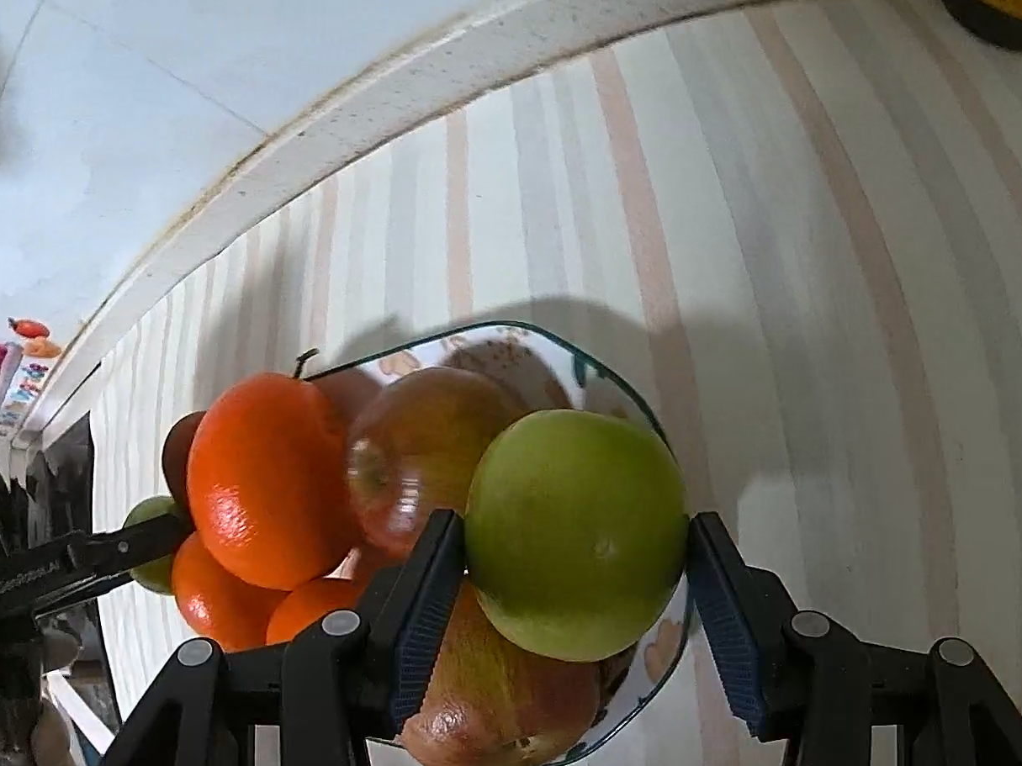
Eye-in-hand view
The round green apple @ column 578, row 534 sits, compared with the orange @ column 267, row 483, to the right in the photo.
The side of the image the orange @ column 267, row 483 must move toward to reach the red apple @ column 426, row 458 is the right.
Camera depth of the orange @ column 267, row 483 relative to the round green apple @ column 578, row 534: farther.
